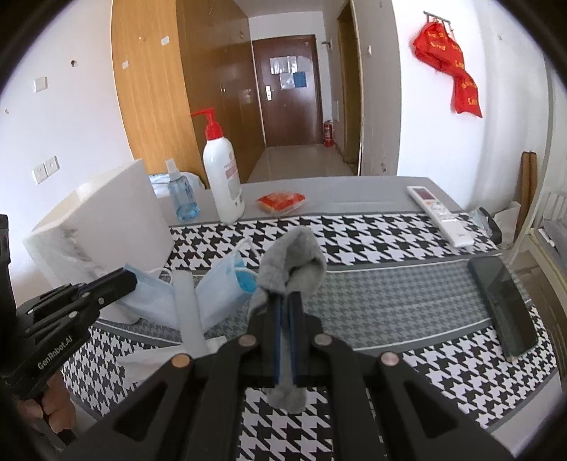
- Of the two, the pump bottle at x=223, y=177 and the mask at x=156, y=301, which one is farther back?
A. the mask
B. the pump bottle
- B. the pump bottle
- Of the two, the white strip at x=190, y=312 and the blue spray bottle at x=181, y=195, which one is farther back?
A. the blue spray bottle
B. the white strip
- A. the blue spray bottle
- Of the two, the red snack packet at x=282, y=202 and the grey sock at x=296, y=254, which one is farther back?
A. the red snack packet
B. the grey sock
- A. the red snack packet
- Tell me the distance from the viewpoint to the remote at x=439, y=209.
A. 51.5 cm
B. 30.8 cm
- B. 30.8 cm
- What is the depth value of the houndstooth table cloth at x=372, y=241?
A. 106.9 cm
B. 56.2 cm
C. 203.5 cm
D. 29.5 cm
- D. 29.5 cm
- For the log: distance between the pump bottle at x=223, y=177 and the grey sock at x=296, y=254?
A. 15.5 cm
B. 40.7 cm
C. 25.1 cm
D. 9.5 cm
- C. 25.1 cm
